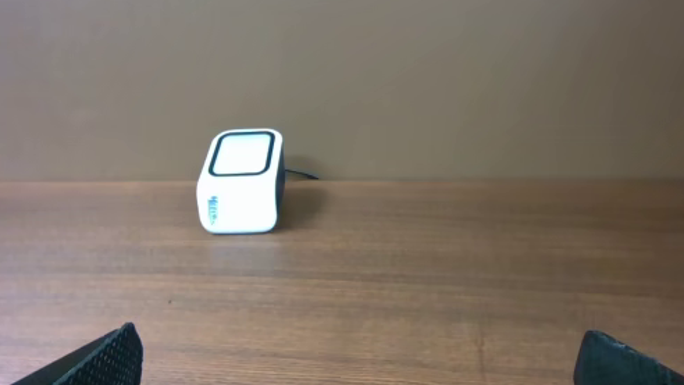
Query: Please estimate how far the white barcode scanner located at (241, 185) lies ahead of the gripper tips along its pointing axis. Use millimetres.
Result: 385
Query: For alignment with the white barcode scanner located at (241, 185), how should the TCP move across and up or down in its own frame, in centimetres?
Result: 13.4 left / 13.7 down
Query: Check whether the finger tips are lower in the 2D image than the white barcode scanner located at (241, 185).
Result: yes
